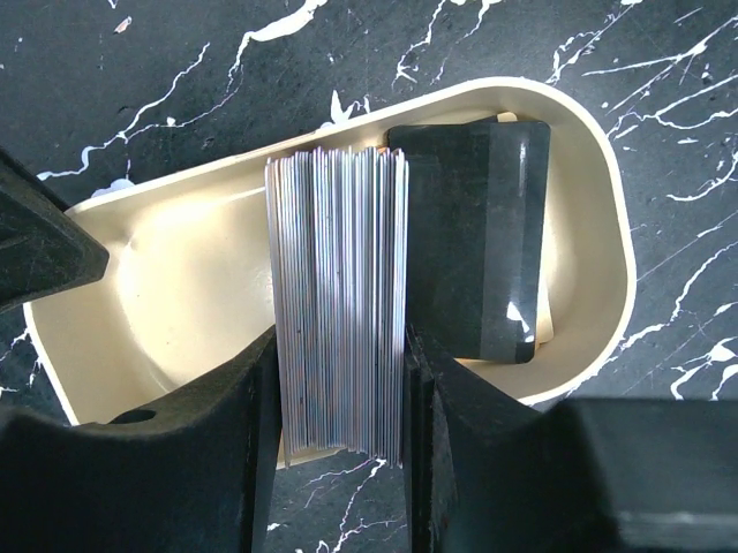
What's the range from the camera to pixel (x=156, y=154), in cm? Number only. 17.4
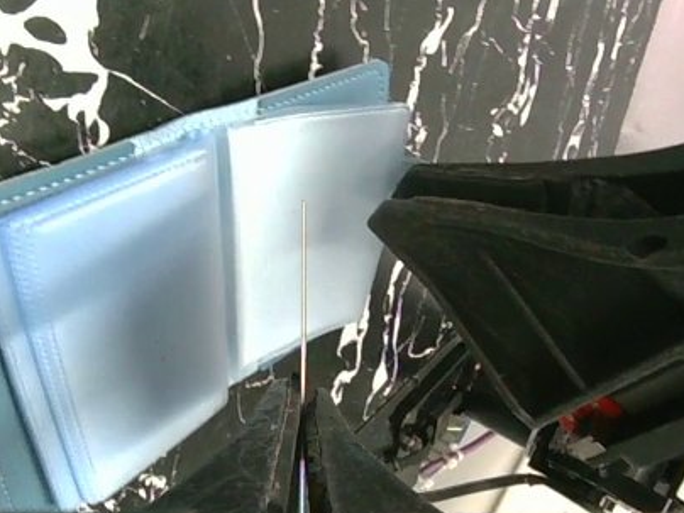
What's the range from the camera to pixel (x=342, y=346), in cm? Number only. 30.5
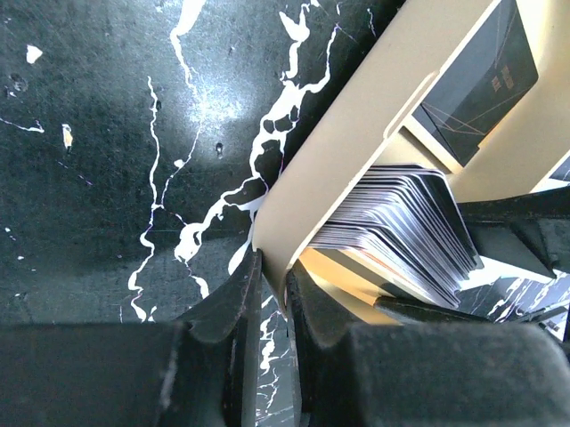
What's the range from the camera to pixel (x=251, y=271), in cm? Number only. 11.8
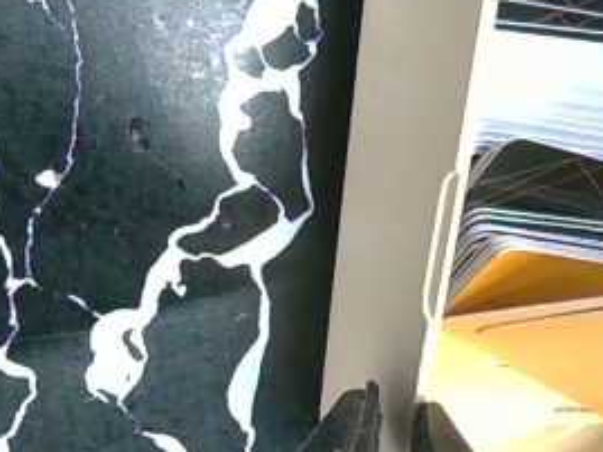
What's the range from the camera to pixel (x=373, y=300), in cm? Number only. 15.1
